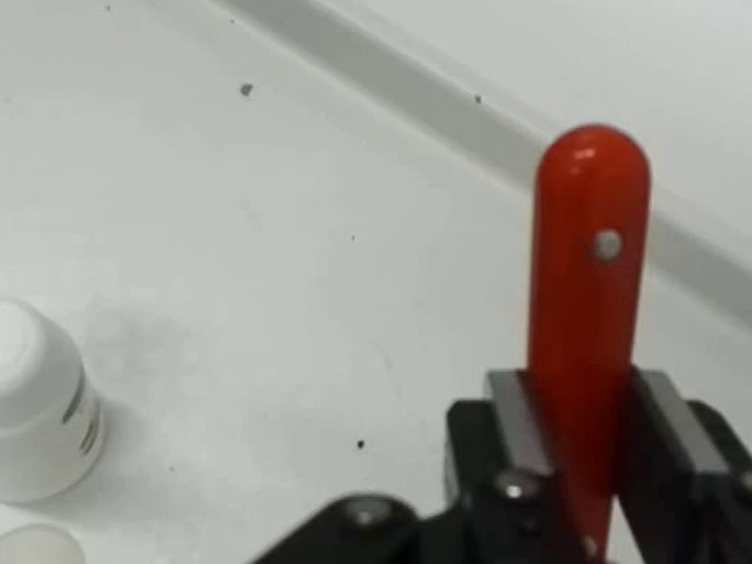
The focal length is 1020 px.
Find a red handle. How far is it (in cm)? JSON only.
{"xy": [591, 188], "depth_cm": 15.2}
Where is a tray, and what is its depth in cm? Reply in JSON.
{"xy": [3, 87], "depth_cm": 36.7}
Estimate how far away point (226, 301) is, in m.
0.345
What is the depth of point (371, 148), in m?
0.378
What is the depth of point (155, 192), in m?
0.358
